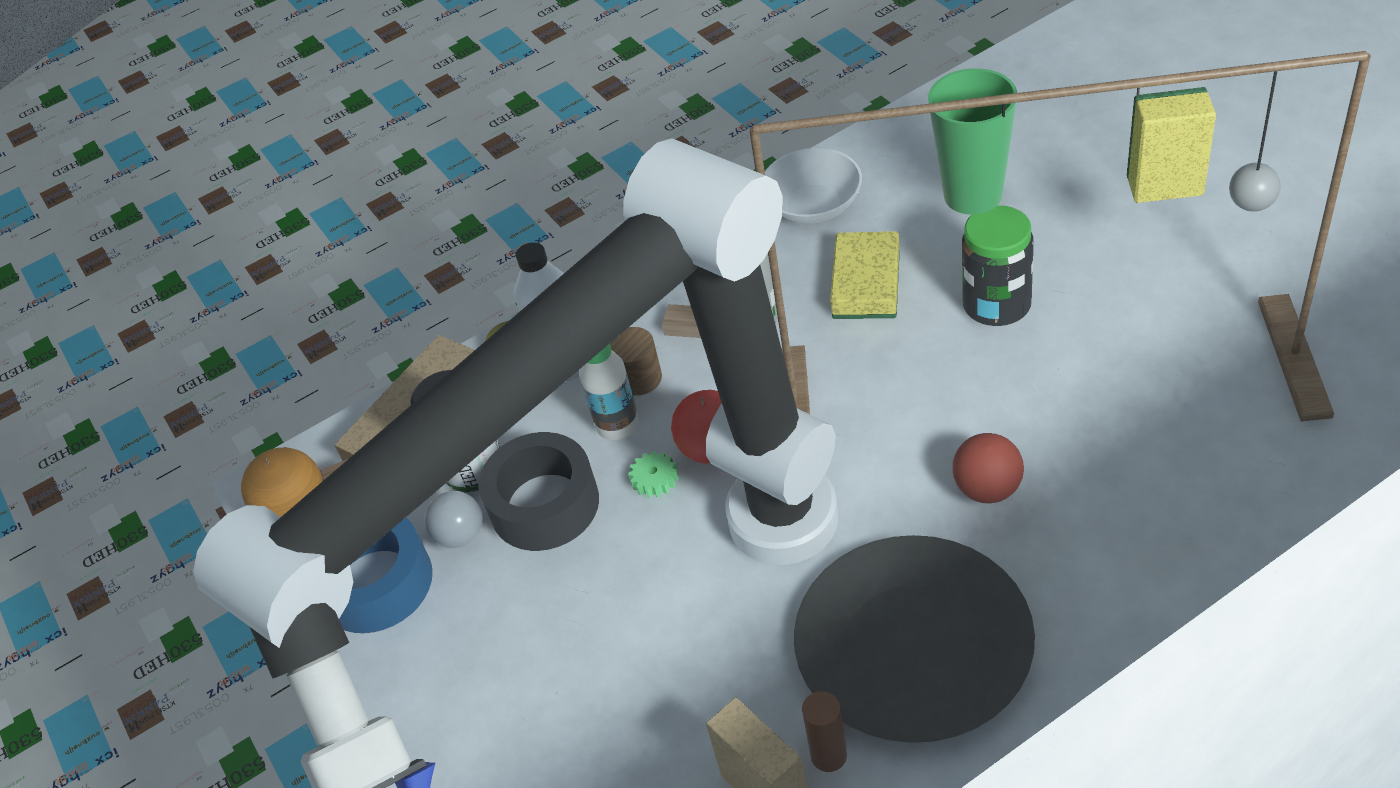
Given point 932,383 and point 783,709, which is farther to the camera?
point 932,383

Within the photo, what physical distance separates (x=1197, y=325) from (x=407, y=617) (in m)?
0.849

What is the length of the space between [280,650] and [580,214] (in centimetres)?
206.5

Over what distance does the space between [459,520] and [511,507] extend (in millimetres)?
52

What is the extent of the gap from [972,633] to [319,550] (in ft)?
1.904

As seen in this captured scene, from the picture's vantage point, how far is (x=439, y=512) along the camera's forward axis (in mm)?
1442

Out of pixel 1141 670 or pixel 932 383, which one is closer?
pixel 1141 670

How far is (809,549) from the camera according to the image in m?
1.398

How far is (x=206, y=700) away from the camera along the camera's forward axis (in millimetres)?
2448

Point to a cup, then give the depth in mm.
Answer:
(972, 143), 1263 mm

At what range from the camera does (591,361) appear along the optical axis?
4.796 ft

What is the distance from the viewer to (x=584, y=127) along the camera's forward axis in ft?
10.763

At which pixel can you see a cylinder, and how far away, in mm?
(824, 731), 1213 mm

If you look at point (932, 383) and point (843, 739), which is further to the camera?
point (932, 383)

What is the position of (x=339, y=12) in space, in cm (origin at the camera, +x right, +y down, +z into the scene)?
(-90.1, -95.3, 371.8)

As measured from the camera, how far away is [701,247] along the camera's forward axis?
1068mm

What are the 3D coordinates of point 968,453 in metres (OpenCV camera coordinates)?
(0.251, 0.056, 1.389)

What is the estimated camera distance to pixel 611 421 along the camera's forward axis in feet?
4.982

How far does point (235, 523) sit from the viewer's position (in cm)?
112.8
